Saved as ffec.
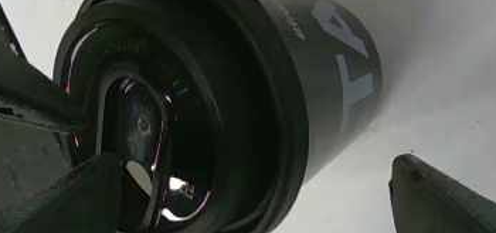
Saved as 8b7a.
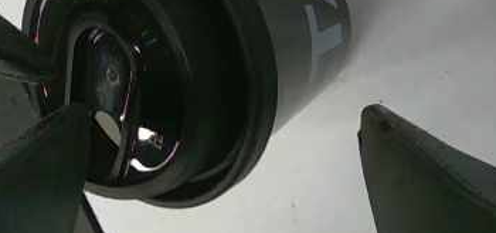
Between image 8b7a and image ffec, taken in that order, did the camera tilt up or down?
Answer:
Up.
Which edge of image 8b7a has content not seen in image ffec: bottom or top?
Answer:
Bottom.
